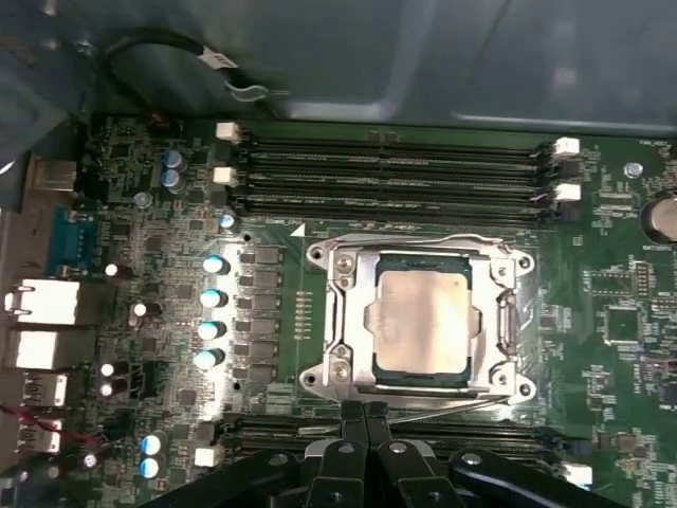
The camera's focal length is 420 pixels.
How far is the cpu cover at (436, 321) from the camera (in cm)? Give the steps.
True size ≈ 8.2 cm
Edges: (326, 321), (515, 321)
Apparent size = 515 - 326 = 189 px
Distance from the camera = focal length * true size / apparent size = 420 * 8.2 / 189 = 18.2 cm
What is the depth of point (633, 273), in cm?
19.0
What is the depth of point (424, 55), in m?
0.148
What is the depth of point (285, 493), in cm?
10.0
